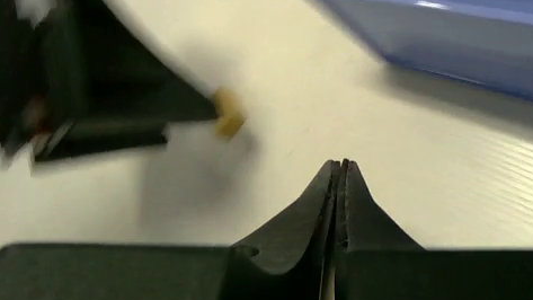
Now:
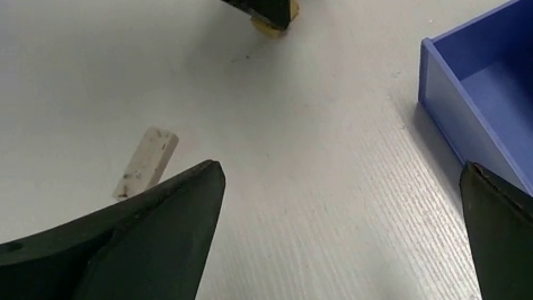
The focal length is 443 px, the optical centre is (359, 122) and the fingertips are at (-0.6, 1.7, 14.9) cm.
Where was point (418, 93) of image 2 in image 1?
[378, 54]
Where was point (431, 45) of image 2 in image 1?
out of view
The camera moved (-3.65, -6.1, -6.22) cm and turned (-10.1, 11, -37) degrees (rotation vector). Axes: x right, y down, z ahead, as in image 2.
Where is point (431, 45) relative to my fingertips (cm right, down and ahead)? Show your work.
In image 1: out of view, so can't triangulate
Depth by eye ≈ 23.9 cm
Right of the camera = (x − centre x) × depth ÷ focal length = (431 − 359) × 23.9 ÷ 443 = 3.9 cm
Down from the camera = (y − centre y) × depth ÷ focal length = (45 − 122) × 23.9 ÷ 443 = -4.2 cm
Offset = (right, down, depth) − fingertips = (3.9, -4.2, 23.9) − (-0.6, 1.7, 14.9) = (4.5, -5.9, 9.0) cm
If I closed now, would that point be between the fingertips? no
